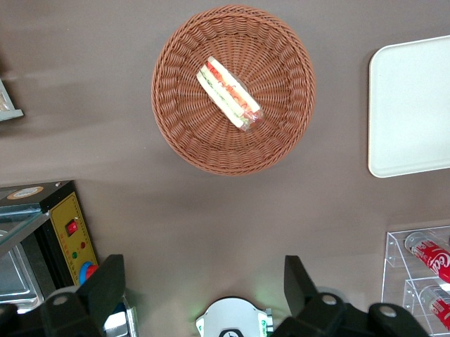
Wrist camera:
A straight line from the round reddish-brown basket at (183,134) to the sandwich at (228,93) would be 5.6 inches long.
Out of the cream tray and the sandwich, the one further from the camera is the cream tray.
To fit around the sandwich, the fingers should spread 2.1 inches.
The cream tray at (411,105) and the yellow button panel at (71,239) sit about 29.3 inches from each other.
